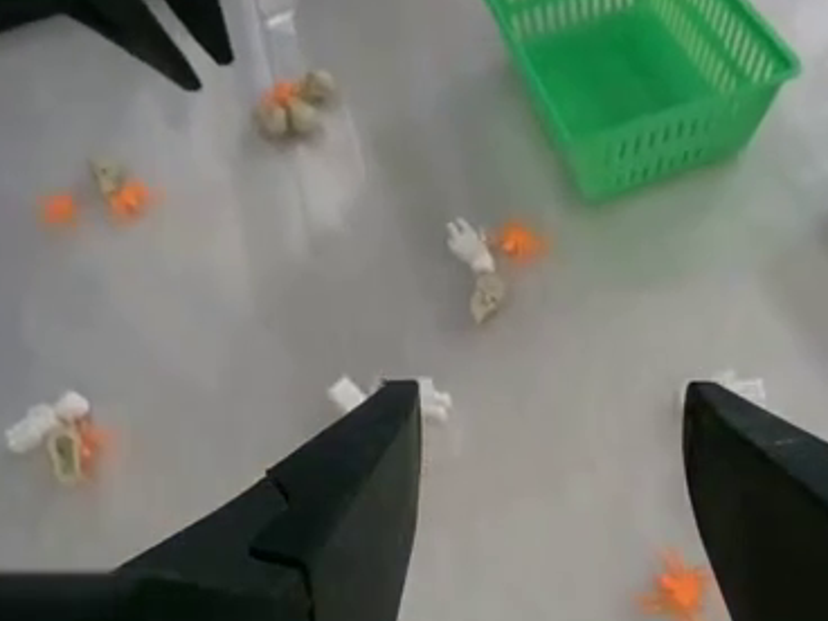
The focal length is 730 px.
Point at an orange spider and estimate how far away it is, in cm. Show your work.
Location: (676, 597)
Edges: (673, 620), (700, 568)
Apparent size = sqrt((700 - 673)^2 + (620 - 568)^2) = 59 px
Real size ≈ 2.1 cm
Distance = focal length * real size / apparent size = 730 * 2.1 / 59 = 26.0 cm
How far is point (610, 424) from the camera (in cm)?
30.4
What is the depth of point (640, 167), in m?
0.349
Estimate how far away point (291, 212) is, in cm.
38.9
